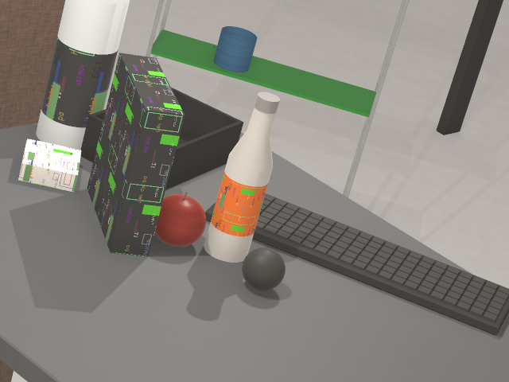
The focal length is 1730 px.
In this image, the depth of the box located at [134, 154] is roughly 2.2 m.
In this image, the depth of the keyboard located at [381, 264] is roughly 2.4 m.
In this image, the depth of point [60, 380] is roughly 1.9 m.
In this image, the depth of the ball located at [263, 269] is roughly 2.2 m.
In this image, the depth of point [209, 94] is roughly 5.4 m.
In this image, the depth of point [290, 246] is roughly 2.4 m.
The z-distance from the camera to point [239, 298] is 2.2 m.
